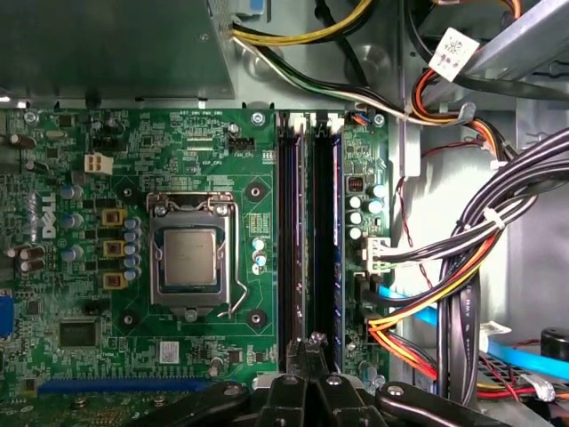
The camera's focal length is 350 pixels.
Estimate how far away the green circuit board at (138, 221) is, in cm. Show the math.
Physical span ~ 15.9 cm
Edges: (138, 109), (138, 378)
Span in the image = 378 - 109 = 269 px
Distance from the camera = focal length * physical span / span in the image = 350 * 15.9 / 269 = 20.7 cm
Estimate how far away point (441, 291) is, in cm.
16.3
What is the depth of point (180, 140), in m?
0.208
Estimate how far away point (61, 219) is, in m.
0.200
